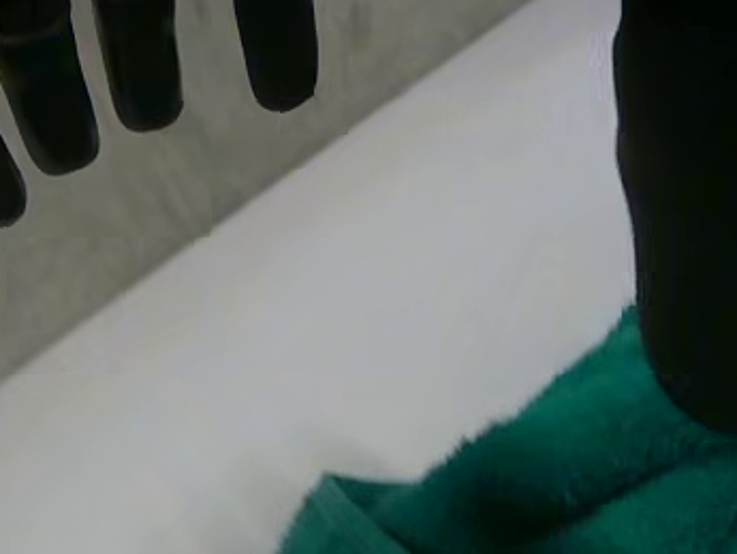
What's the distance to the point at (x=244, y=167) from the camera position?
Answer:
697 mm
When you look at this photo, can you tell me which of the two, the point at (x=424, y=26) or the point at (x=146, y=503), is positioned farther away from the camera that took it?
Answer:
the point at (x=424, y=26)
does the point at (x=52, y=460) exceed 200 mm in distance from the camera
(yes/no)
Answer:
yes
whether the point at (x=176, y=473) is farther from the viewer than the point at (x=291, y=167)
(yes/no)
Answer:
no
the point at (x=88, y=298) further than 390 mm from cam
(yes/no)
Answer:
yes
Checking: how far is the point at (x=88, y=298) from the point at (x=176, y=473)?
Answer:
288 mm
